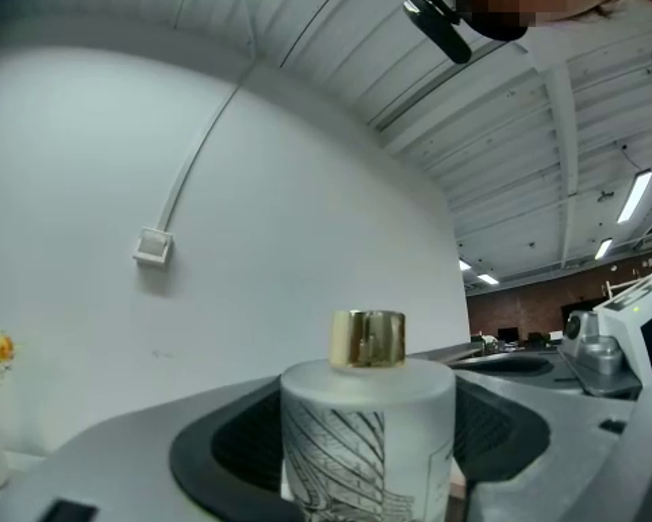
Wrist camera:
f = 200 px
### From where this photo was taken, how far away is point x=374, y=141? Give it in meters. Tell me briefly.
Around 1.33 m.

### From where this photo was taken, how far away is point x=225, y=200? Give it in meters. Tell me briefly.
Around 0.66 m.

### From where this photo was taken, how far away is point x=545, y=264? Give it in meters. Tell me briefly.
Around 3.26 m.

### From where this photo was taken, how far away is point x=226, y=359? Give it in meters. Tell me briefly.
Around 0.53 m.

